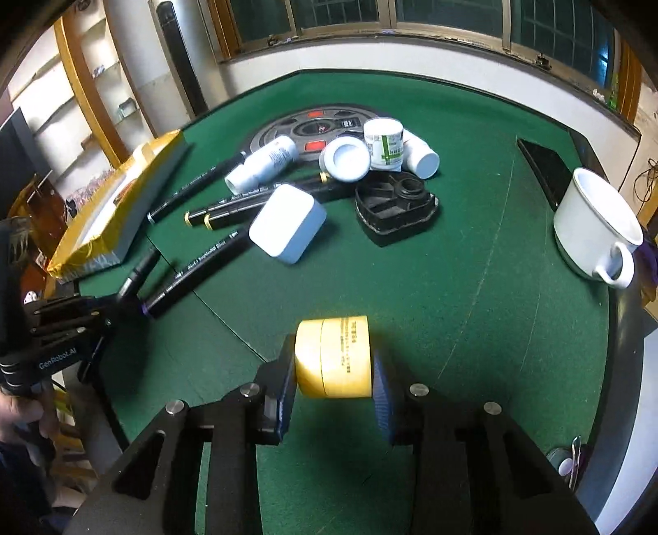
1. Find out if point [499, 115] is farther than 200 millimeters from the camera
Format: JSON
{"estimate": true}
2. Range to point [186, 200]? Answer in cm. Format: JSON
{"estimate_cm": 25.7}
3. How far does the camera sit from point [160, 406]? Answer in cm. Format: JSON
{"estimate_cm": 13.0}
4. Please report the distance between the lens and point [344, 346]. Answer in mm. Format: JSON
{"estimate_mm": 106}
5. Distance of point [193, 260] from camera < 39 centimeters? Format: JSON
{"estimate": true}
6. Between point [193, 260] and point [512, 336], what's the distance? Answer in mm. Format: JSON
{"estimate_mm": 237}
